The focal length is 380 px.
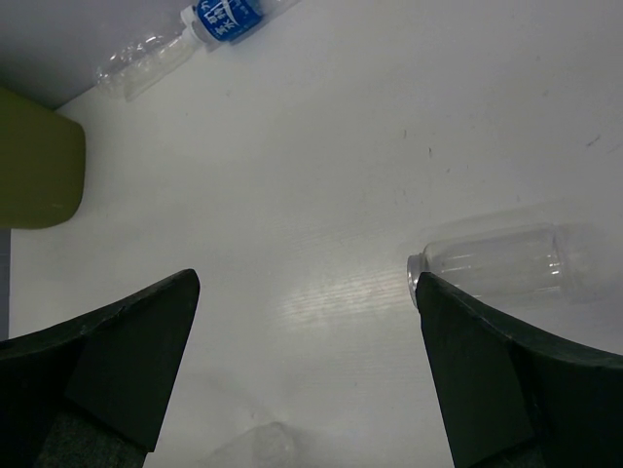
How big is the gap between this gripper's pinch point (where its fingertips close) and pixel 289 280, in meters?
0.324

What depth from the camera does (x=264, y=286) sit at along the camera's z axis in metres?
0.484

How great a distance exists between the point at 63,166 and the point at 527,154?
27.35 inches

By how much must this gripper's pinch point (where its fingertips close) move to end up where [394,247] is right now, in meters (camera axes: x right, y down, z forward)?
(0.087, -0.002, 0.268)

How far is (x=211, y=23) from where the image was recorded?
515 mm

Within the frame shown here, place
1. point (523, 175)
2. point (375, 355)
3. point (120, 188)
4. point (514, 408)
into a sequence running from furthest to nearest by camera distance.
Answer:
point (120, 188) > point (375, 355) > point (523, 175) > point (514, 408)

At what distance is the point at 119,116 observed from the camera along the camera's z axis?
0.659m

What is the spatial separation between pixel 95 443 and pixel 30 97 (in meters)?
0.852

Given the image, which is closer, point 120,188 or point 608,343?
point 608,343

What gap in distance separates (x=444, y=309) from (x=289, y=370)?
0.374 metres

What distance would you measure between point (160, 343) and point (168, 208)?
1.633ft

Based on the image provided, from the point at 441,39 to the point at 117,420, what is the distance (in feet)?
1.507

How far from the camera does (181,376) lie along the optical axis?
524 mm

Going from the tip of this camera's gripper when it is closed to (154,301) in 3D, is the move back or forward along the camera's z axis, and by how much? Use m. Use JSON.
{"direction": "back", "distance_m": 0.035}

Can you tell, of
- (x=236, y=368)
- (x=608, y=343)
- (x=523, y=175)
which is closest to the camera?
(x=608, y=343)

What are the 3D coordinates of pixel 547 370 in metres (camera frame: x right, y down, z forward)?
(0.037, 0.023, 0.062)

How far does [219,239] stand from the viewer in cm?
52.6

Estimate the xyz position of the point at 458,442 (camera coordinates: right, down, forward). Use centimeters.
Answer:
(3.8, 5.8, 10.5)

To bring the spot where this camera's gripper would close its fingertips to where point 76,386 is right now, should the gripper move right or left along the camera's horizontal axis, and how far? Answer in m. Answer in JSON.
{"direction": "left", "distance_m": 0.045}

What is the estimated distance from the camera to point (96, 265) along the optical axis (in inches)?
24.94

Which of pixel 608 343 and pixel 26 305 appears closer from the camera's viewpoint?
pixel 608 343

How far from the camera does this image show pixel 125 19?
574 millimetres

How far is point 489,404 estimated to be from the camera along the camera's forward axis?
0.277ft

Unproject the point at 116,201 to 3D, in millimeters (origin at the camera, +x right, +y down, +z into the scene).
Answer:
(-340, -50, 633)

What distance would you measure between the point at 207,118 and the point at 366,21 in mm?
260

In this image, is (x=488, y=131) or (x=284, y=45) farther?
(x=284, y=45)

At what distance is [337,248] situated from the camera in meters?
0.447
